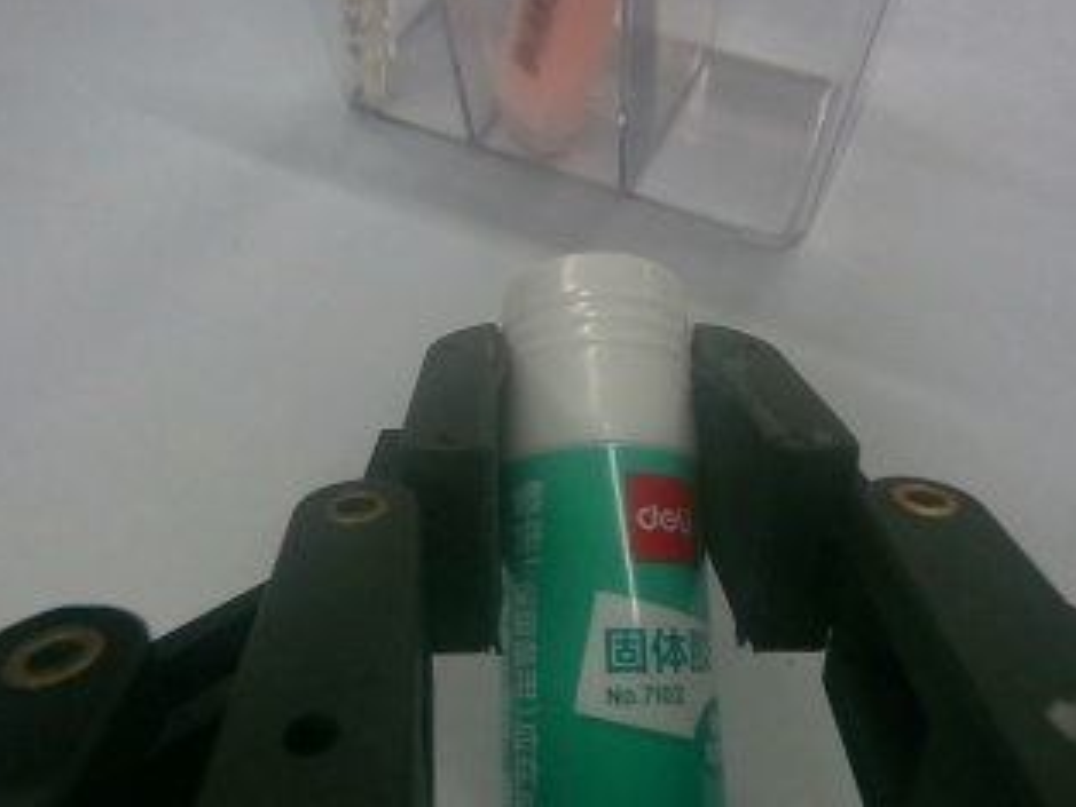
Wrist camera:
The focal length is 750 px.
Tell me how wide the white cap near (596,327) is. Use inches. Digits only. 0.9
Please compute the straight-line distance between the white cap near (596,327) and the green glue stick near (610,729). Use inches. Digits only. 1.9
